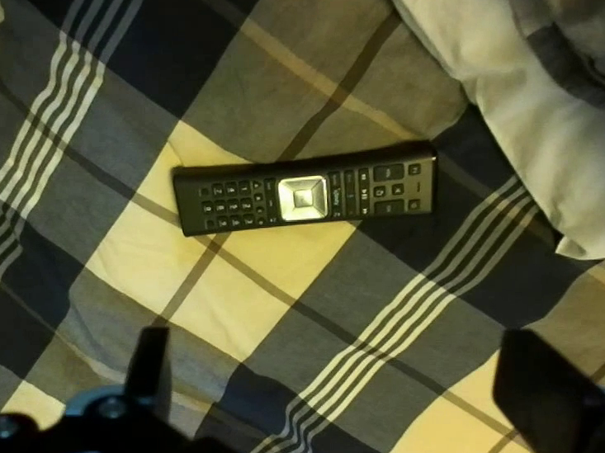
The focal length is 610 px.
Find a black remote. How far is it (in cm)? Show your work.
Pixel: (219, 204)
Opposite edges: (175, 201), (437, 176)
Size in pixels = √((437 − 175)² + (201 − 176)²) = 263 px
Physical size ≈ 18.8 cm
Depth = focal length × physical size / size in pixels = 610 × 18.8 / 263 = 43.6 cm
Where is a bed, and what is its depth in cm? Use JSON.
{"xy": [146, 274], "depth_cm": 49.7}
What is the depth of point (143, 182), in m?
0.46
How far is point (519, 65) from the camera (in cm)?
35.6
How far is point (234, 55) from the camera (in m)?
0.40
